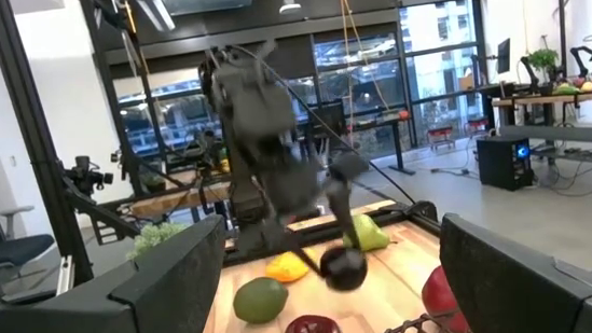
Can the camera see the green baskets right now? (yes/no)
No
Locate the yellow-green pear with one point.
[368, 233]
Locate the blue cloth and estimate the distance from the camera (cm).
I can't answer that: there isn't a blue cloth in the photo.
